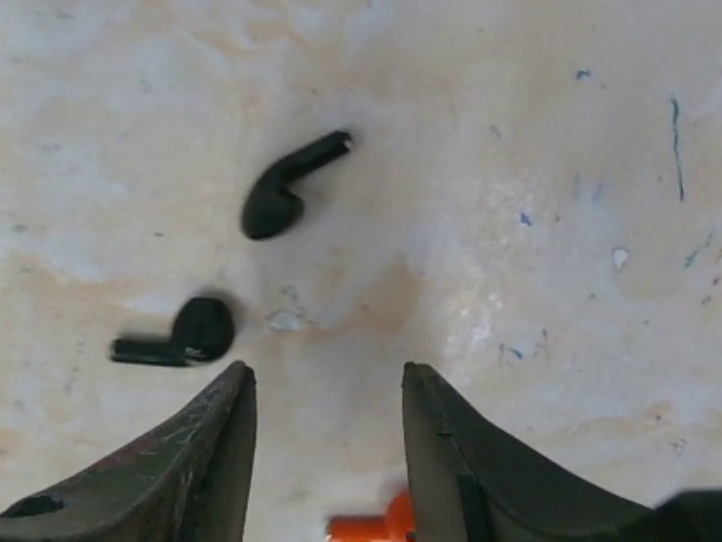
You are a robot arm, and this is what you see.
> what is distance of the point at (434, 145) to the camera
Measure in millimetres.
Roughly 159 millimetres from the viewpoint.
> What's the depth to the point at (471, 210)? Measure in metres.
Approximately 0.163 metres.
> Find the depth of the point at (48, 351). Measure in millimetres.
169 millimetres.
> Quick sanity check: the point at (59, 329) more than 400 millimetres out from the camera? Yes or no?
No
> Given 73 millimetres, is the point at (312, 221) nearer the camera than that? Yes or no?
No
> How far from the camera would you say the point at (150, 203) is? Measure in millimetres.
Its depth is about 161 millimetres.
